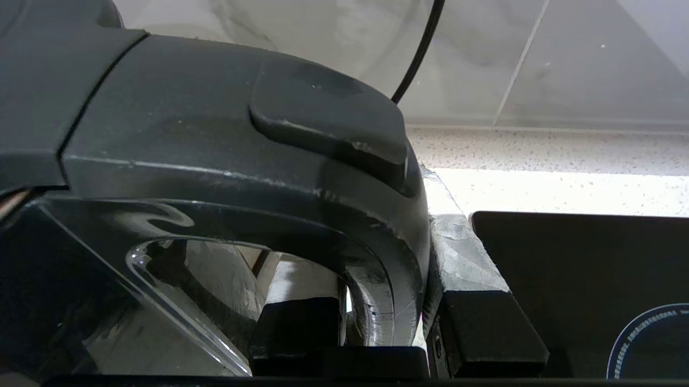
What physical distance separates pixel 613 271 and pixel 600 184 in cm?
9.6

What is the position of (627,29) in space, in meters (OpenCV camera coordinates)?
(0.202, -0.121, 0.250)

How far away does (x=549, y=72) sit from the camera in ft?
0.920

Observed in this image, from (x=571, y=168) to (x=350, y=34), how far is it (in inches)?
9.88

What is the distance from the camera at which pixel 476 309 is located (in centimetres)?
7.5

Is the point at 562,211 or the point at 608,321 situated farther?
the point at 562,211

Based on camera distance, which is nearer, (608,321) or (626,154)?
(608,321)

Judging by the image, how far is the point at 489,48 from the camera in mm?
266

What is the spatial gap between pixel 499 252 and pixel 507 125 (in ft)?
0.395

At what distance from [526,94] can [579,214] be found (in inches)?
4.70

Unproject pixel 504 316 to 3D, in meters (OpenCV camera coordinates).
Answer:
(0.034, 0.025, 0.074)

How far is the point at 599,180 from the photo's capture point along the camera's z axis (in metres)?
0.340

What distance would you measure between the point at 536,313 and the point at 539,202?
109 mm

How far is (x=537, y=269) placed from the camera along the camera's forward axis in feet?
0.933

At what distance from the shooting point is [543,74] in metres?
0.282

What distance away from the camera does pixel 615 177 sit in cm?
34.2

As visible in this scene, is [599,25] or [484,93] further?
[484,93]

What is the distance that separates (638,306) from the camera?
0.874 ft

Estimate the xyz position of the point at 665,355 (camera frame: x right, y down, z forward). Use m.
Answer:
(0.225, 0.110, 0.246)

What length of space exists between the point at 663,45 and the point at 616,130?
0.278ft

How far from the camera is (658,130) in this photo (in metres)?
0.325
